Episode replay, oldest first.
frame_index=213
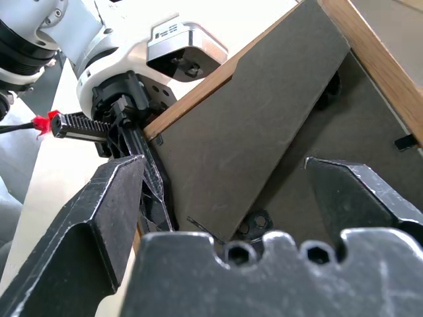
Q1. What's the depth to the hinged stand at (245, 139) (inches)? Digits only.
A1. 5.1

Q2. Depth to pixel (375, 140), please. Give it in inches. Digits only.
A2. 4.0

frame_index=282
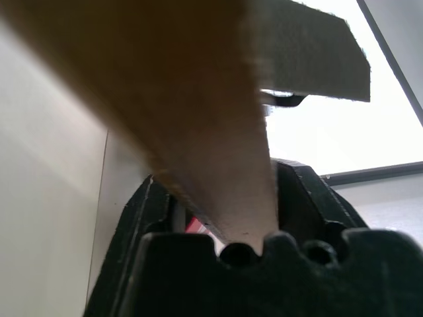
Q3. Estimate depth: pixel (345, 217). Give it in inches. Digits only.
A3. 2.6

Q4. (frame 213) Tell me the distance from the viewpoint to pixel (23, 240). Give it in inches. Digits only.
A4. 10.0

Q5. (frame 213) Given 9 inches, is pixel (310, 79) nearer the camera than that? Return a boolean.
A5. True

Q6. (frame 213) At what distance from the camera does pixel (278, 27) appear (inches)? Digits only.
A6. 4.9

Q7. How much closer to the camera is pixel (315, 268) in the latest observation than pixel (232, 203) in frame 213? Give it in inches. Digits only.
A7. 2.9

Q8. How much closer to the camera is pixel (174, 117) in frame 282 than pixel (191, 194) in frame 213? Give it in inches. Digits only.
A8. 3.7

